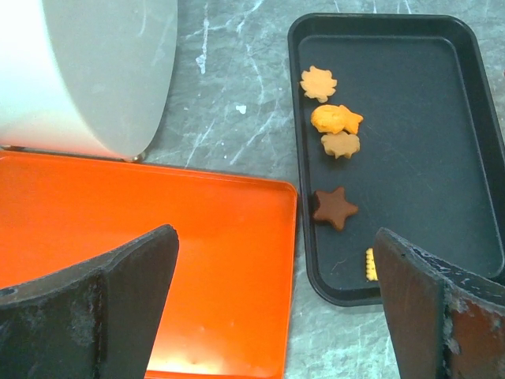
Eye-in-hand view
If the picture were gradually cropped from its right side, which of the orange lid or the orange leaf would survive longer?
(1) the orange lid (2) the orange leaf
1
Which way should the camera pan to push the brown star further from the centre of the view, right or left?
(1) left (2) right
1
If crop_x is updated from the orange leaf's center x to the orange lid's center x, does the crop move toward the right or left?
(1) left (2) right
1
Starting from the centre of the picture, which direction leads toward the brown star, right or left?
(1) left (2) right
2
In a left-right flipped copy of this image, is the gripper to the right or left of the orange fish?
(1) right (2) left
1
